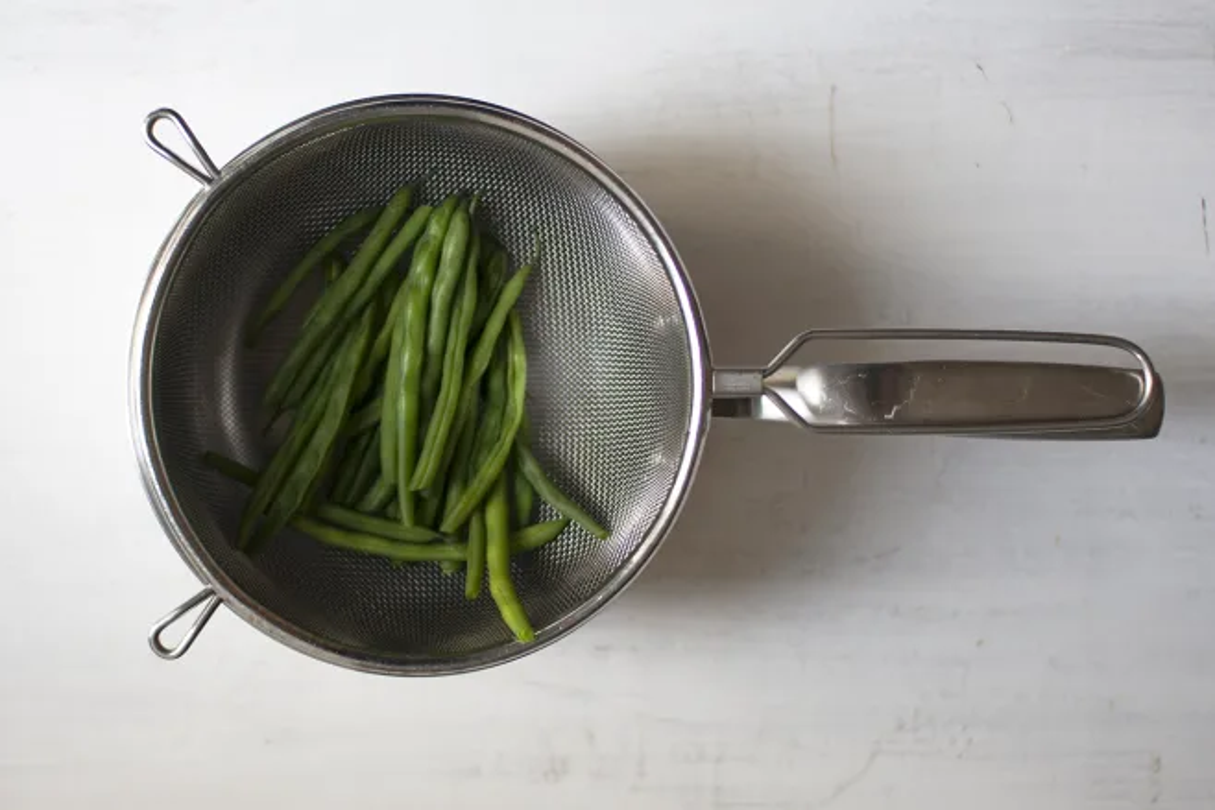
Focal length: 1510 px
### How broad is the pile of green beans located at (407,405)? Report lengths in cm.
Close to 12.2 cm.

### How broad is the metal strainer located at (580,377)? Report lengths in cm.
Close to 20.0 cm.

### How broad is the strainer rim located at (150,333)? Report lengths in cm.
Close to 19.8 cm.

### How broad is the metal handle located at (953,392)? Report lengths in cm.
Close to 3.3 cm.

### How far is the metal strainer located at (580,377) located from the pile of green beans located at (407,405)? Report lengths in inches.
I get 2.8 in.

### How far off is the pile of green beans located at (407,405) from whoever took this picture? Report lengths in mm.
549 mm from the camera.

